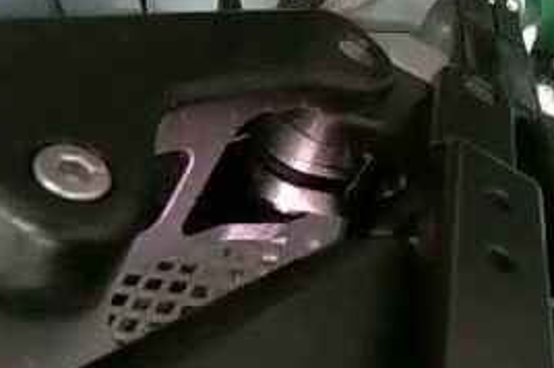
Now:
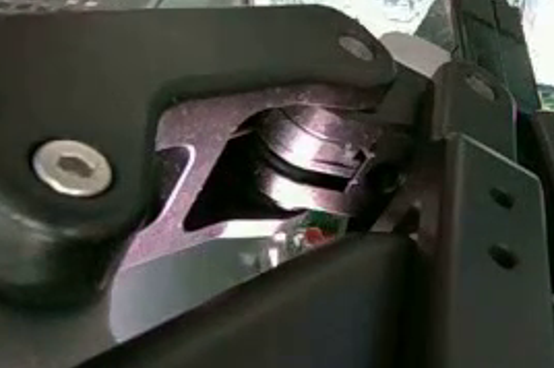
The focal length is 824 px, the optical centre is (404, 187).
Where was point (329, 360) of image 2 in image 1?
on the gripper
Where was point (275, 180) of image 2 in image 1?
moved
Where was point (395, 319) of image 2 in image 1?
on the gripper
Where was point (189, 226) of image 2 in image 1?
on the gripper
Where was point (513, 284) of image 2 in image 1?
on the gripper
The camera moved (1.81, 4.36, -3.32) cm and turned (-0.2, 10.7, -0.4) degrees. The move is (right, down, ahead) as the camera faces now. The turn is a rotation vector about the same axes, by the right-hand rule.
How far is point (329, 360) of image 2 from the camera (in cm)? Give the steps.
Same point in image 1: it moves with the camera, so can't triangulate
Estimated depth ≈ 7.5 cm
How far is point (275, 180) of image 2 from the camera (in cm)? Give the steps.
Same point in image 1: it moved, so can't triangulate
Estimated depth ≈ 11.9 cm
